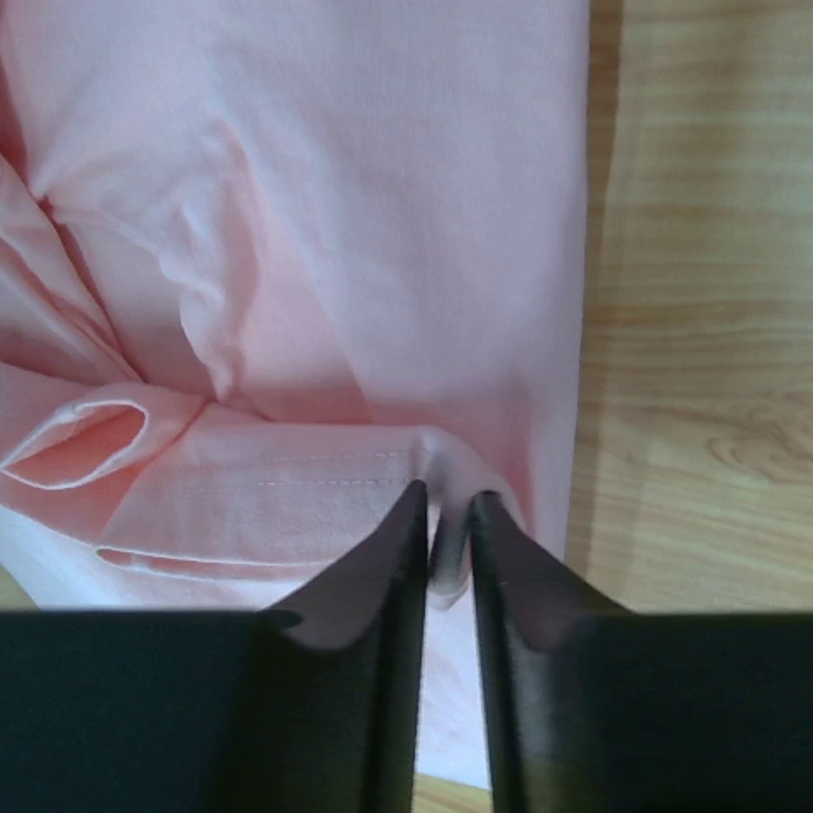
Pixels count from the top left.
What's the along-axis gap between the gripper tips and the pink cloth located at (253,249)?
51 millimeters

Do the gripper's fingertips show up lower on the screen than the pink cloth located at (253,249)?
Yes

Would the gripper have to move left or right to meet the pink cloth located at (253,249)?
Left

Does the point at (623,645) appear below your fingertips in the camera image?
Yes

